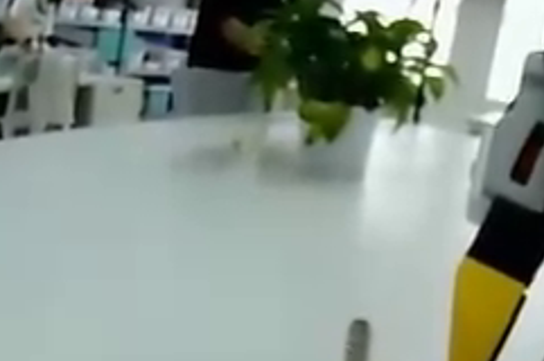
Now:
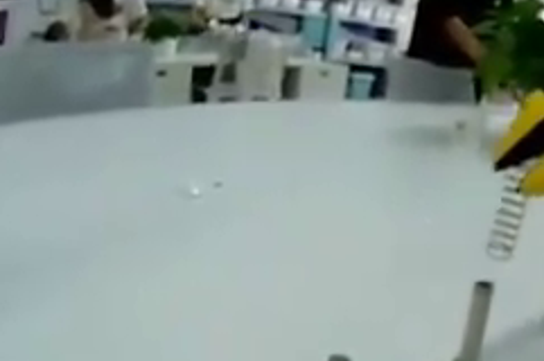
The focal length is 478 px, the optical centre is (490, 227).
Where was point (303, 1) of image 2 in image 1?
[100, 11]
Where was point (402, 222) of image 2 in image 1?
[155, 286]
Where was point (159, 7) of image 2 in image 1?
out of view
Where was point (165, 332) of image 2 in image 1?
out of view
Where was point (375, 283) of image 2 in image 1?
out of view
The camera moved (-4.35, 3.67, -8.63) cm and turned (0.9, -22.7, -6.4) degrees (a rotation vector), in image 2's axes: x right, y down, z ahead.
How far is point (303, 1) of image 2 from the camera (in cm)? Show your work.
In image 1: (100, 11)
Lens distortion: too large to triangulate
Estimated depth: about 373.4 cm
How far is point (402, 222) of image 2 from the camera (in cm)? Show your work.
In image 1: (155, 286)
Lens distortion: too large to triangulate
Estimated depth: about 49.0 cm
